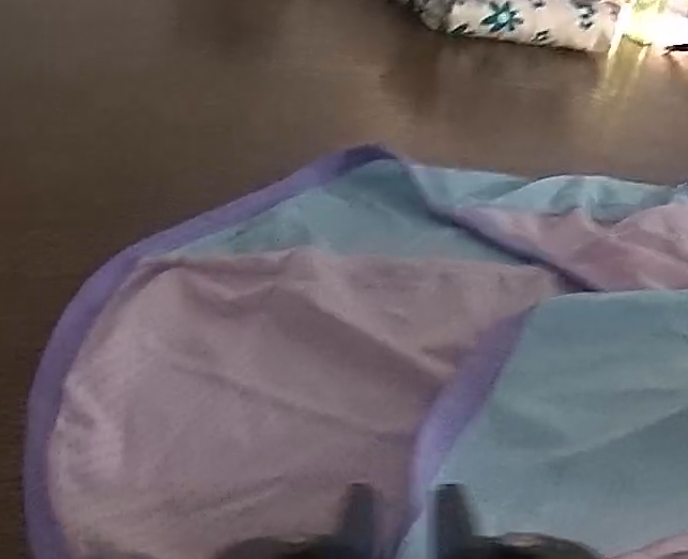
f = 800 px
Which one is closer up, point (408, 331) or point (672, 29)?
point (408, 331)
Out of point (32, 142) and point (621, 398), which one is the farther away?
point (32, 142)
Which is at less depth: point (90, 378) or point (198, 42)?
point (90, 378)
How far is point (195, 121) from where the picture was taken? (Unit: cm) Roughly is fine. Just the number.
37
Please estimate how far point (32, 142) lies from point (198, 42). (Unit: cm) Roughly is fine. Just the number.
18
